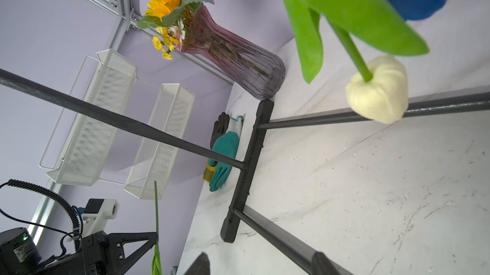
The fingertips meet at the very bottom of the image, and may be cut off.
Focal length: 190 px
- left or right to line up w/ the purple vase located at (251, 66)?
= left
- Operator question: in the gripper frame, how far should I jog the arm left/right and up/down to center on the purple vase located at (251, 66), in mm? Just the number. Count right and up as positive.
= -19, 66
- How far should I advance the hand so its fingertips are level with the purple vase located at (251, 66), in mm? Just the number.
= 386
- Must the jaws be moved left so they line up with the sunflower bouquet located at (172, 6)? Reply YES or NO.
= YES
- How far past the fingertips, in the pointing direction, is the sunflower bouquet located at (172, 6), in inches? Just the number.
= 11.8
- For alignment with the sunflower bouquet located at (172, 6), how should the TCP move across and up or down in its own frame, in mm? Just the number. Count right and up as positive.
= -138, 150
